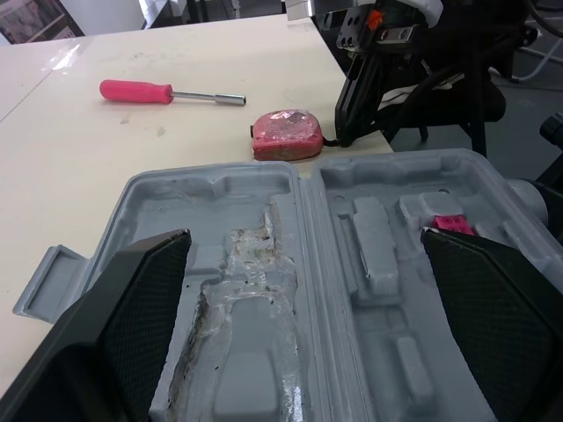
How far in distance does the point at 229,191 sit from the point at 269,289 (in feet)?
0.274

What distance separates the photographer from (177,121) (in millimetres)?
362

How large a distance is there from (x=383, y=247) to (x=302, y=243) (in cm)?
4.4

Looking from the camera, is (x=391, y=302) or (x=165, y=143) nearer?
(x=391, y=302)

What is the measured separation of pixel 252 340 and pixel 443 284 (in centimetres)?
10.9

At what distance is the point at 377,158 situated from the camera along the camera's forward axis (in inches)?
9.30

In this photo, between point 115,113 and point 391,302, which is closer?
point 391,302

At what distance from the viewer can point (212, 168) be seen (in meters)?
0.243

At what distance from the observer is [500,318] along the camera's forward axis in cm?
6.8

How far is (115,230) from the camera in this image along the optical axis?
212mm

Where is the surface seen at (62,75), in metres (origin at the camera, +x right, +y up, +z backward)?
(-0.310, 0.199, -0.496)

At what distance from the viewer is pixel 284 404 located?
148 millimetres

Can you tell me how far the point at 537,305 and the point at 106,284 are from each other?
7.9cm

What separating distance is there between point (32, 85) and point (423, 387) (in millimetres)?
578

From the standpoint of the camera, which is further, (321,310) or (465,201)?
(465,201)

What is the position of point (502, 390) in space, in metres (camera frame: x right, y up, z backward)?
(0.046, -0.036, -0.068)

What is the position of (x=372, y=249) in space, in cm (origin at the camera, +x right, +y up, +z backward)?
(5.2, -2.0, -18.6)

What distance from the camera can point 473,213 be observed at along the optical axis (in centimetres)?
21.7

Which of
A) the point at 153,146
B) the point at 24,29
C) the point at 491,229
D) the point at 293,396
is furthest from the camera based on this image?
the point at 24,29

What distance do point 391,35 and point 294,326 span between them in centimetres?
19.7

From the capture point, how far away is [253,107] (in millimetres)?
372

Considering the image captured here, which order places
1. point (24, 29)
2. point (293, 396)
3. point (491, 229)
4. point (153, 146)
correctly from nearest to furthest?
point (293, 396) < point (491, 229) < point (153, 146) < point (24, 29)

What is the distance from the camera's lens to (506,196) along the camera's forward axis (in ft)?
0.669
